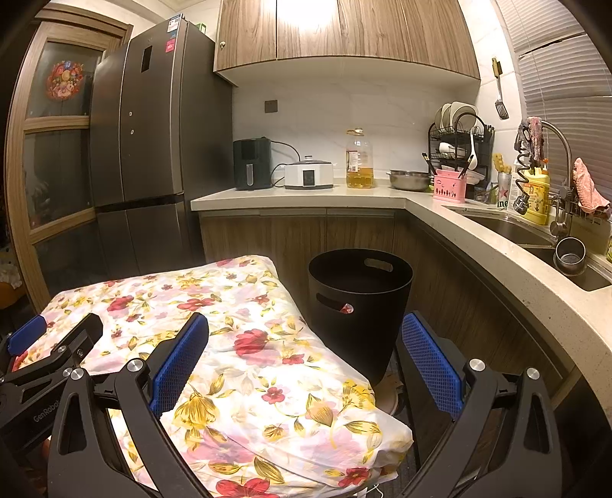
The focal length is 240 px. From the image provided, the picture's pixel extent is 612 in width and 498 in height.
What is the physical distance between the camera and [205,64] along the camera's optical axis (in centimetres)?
90.1

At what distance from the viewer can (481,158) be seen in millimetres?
922

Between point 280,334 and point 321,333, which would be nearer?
point 280,334

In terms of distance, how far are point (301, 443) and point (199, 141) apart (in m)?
1.252

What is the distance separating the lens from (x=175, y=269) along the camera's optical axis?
1.022 meters

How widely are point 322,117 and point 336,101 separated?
0.144m

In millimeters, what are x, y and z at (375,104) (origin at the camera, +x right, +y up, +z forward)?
(451, 929, 1254)

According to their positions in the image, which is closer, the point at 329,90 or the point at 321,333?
the point at 321,333

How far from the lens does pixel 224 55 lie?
922 mm

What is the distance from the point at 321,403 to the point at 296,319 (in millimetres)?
191

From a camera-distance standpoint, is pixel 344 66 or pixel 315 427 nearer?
pixel 315 427

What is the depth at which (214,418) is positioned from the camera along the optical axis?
0.765ft

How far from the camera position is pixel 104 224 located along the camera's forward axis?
3.282 feet

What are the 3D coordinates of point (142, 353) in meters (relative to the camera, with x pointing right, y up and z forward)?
(-0.275, -0.176, 0.305)

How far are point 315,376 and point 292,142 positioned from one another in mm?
1401

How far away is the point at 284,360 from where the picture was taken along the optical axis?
33.7 centimetres

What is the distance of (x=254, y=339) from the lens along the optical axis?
379 millimetres
